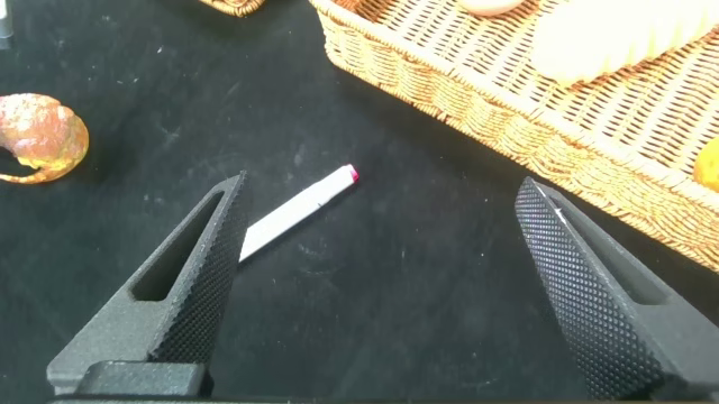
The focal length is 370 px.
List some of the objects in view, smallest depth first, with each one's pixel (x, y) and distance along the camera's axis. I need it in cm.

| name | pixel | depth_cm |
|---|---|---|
| orange fruit | [707, 163] | 21.7 |
| white ridged bread | [581, 40] | 25.2 |
| wicker basket | [628, 141] | 26.3 |
| white marker pen | [311, 199] | 28.1 |
| orange shell figurine | [44, 135] | 30.6 |

